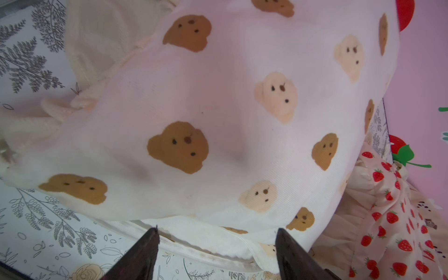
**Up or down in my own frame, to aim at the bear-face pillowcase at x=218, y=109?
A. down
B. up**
B. up

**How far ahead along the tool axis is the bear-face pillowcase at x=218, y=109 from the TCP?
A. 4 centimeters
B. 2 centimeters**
A. 4 centimeters

